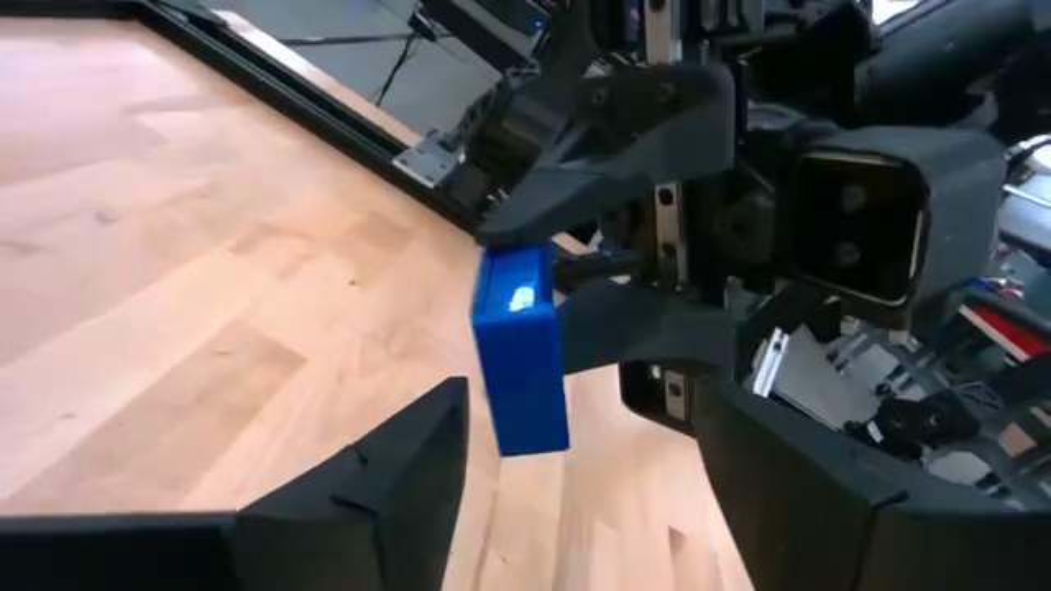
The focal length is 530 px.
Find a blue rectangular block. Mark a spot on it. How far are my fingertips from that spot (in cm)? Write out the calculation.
Where the fingertips would meet: at (579, 393), depth ≈ 11.0 cm
Blue rectangular block: at (513, 311), depth ≈ 10.2 cm
Forward = object depth - fingertip depth = 10.2 - 11.0 = -0.8 cm
Right of the fingertips ≈ -1.3 cm
Down from the fingertips ≈ -1.7 cm
Straight-line distance = √(forward² + right² + down²) = √((-0.8)² + (-1.3)² + (-1.7)²) = 2.3 cm
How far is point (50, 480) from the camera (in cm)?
20.4
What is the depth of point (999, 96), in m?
0.18
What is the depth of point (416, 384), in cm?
35.6
